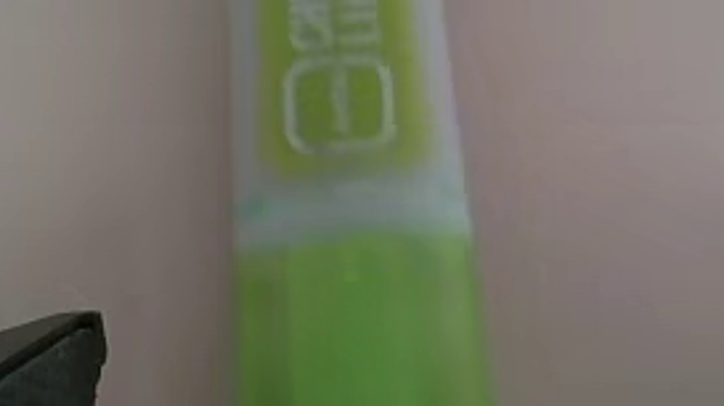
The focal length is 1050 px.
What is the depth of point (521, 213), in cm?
12.3
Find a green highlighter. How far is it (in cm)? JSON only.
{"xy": [348, 160], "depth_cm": 11.5}
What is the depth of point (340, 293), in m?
0.11
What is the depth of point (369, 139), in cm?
11.6
